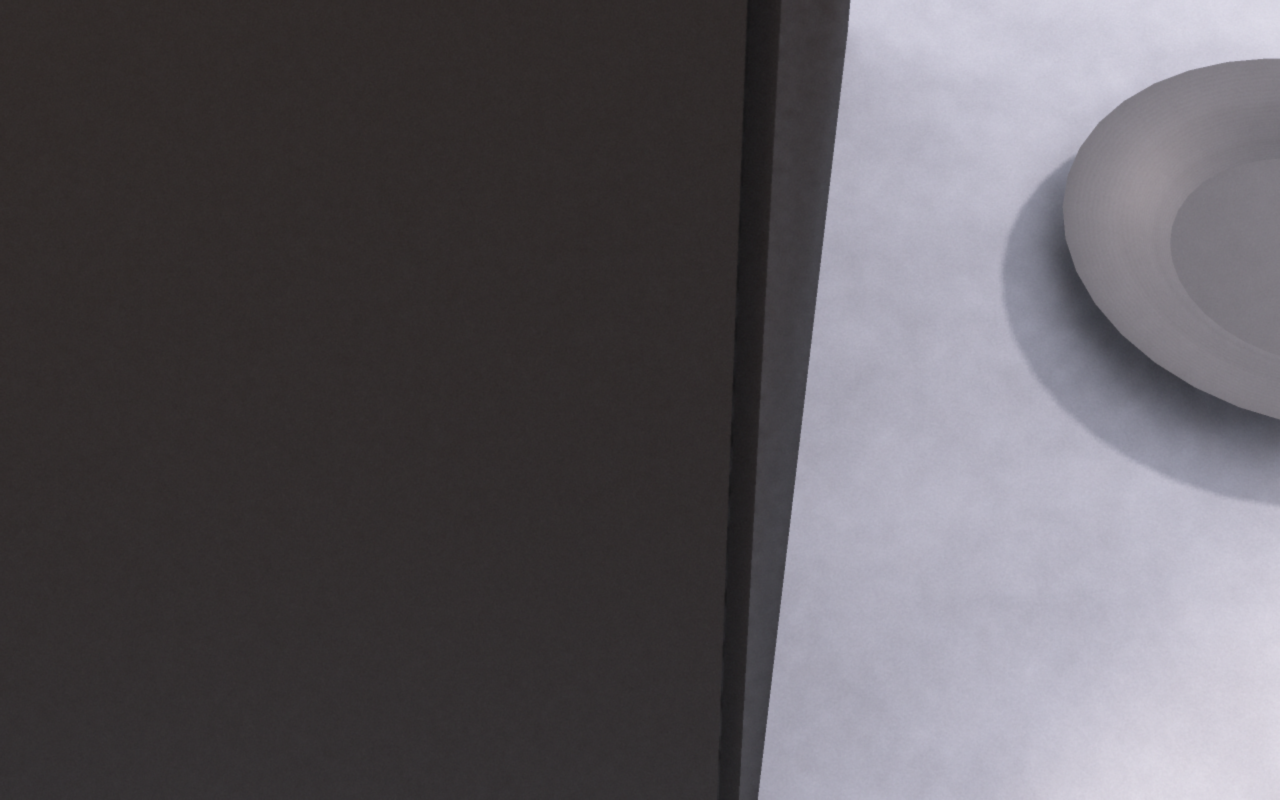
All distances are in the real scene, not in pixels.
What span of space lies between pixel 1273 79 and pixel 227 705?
1.359 feet

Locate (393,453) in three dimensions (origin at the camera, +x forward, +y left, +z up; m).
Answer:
(0.320, 0.035, -0.008)

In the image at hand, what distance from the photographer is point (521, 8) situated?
0.832 ft

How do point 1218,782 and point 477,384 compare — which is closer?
point 477,384

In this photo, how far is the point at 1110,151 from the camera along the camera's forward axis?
65.1 cm

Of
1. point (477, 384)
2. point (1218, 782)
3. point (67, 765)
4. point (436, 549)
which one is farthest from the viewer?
point (1218, 782)

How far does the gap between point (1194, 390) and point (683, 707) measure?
0.959ft

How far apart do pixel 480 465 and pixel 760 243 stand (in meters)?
0.060

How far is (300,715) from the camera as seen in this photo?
0.380 meters

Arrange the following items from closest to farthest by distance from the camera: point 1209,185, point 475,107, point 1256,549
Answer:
point 475,107 < point 1256,549 < point 1209,185

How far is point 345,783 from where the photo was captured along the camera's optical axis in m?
0.395

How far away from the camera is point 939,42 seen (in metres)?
0.702

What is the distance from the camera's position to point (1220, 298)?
0.627 m

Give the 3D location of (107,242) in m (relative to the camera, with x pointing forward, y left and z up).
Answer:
(0.294, 0.069, 0.020)

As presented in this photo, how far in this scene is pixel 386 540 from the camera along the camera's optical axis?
0.337 m

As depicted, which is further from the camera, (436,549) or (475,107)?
(436,549)

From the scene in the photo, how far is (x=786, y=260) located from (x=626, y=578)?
58mm

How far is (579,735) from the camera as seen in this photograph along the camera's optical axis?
1.221ft

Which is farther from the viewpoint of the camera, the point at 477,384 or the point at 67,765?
the point at 67,765

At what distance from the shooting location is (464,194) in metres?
0.278

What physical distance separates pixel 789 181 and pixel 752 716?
0.125 metres

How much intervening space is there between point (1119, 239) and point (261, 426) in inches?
14.46

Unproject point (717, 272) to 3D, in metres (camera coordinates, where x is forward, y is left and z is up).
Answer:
(0.282, -0.010, 0.016)
